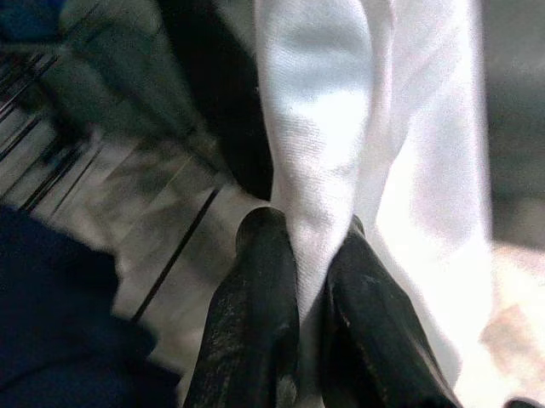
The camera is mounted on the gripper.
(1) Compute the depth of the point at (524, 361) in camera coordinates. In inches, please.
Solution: 25 in.
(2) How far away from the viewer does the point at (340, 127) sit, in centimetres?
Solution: 7 cm.
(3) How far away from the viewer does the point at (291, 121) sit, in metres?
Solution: 0.07 m.
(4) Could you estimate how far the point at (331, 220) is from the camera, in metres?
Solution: 0.07 m.
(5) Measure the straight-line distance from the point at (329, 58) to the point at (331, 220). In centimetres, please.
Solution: 3 cm.
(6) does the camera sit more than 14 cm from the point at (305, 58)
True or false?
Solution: False.
